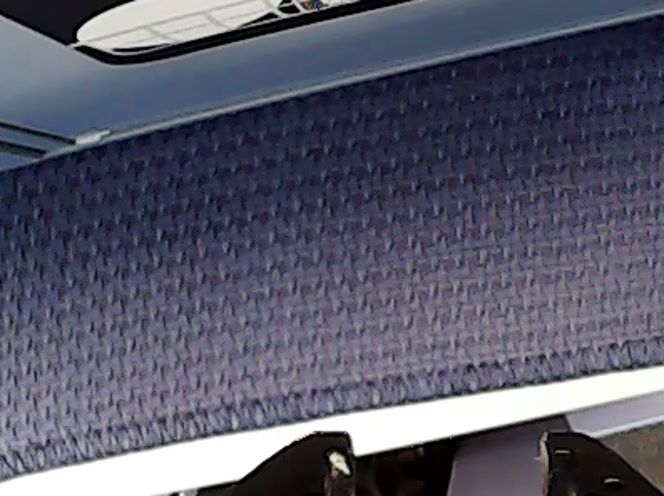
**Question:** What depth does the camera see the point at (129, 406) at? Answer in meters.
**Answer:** 0.300 m

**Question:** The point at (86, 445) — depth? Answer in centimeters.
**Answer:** 30.3 cm

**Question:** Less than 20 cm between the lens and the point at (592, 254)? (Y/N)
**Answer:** N

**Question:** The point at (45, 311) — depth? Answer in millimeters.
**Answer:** 301 mm

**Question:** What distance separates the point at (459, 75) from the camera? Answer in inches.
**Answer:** 11.1 in

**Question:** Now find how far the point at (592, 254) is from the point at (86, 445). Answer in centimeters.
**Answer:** 14.6 cm

